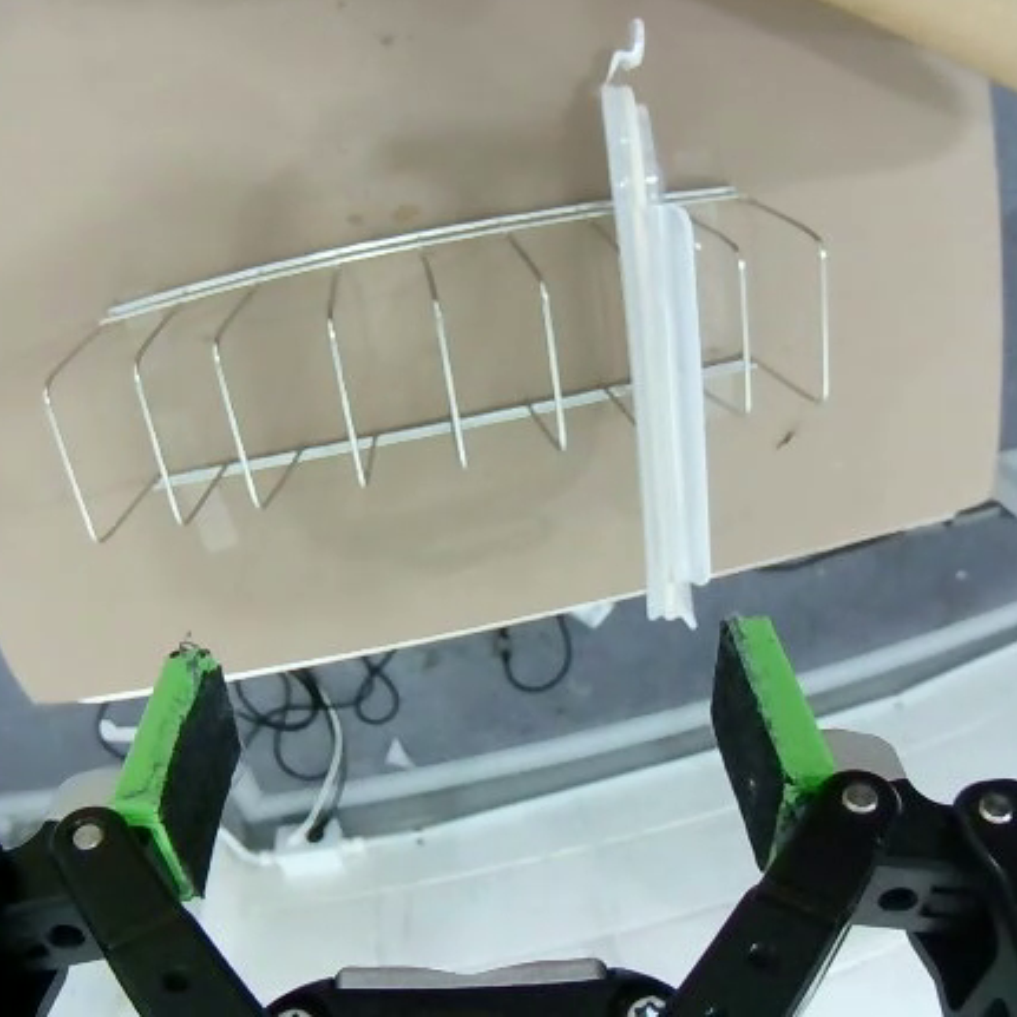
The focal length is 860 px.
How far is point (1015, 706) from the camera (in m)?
1.558
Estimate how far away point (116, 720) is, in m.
1.535
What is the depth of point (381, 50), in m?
0.348
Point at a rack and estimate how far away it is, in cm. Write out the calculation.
Location: (359, 444)
Edge pixels: (318, 252), (363, 486)
Span in pixels = √((363 - 318)² + (486 - 252)²) = 238 px
Physical span ≈ 11.4 cm
Distance = focal length · physical span / span in pixels = 860 · 11.4 / 238 = 41.2 cm
